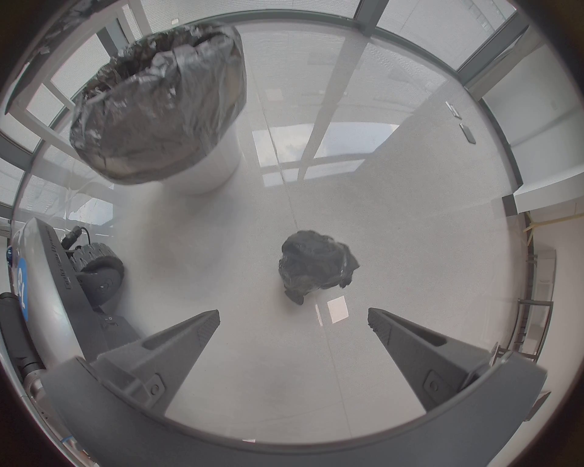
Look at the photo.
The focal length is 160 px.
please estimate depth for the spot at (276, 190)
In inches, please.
Roughly 12.6 inches.
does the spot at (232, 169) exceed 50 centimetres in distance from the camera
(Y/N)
N.
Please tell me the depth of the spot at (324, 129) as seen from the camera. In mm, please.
Roughly 350 millimetres.
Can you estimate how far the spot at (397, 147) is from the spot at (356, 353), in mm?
Roughly 562 millimetres.
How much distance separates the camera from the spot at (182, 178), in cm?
Roughly 21.0 centimetres.
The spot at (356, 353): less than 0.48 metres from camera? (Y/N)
Y.
